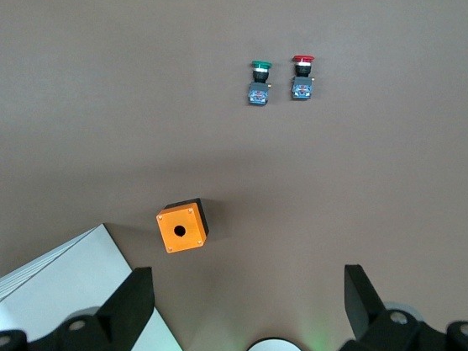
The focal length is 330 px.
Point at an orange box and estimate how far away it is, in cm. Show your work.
Location: (181, 222)
Edges: (160, 231), (205, 220)
Size in pixels = sqrt((205 - 160)**2 + (231 - 220)**2) = 46 px
Actual size ~ 8.5 cm
Depth = focal length * actual size / size in pixels = 330 * 8.5 / 46 = 61.0 cm
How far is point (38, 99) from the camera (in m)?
0.63
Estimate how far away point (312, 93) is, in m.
0.63
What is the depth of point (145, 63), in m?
0.62
